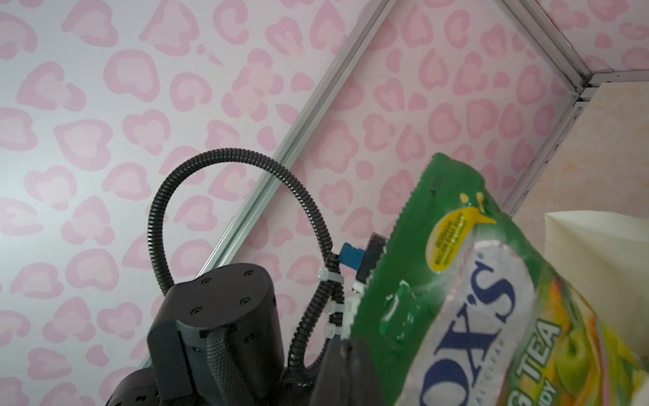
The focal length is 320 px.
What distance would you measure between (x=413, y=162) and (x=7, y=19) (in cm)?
62.6

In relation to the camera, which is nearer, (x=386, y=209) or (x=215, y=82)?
(x=215, y=82)

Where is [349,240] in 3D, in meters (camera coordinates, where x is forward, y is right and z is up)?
(0.621, 0.051, -0.064)

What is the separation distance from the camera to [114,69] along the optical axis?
0.468 metres

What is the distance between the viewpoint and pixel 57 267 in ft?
1.722

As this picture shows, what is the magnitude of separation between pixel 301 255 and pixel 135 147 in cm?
31.5

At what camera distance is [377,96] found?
553 millimetres

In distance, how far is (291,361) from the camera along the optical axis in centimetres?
21.3

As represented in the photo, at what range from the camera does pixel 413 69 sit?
0.549 metres

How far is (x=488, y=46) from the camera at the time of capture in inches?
21.91

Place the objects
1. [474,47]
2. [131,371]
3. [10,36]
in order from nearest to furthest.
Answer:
[10,36] → [474,47] → [131,371]

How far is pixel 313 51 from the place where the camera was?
51.0 centimetres

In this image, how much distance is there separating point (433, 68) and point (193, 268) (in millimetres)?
530

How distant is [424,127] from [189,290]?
1.646ft

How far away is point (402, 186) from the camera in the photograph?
2.004 ft

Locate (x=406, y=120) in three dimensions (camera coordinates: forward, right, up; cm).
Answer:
(57.4, 15.2, 14.4)

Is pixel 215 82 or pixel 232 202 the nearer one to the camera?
pixel 215 82

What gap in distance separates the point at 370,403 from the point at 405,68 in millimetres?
560

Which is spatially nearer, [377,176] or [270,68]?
[270,68]

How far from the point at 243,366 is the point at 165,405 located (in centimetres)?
4.7

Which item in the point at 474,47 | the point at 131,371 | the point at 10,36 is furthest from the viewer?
the point at 131,371

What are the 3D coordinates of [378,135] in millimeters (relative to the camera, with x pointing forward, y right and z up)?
(574, 100, 116)

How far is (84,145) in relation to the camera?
0.488 meters
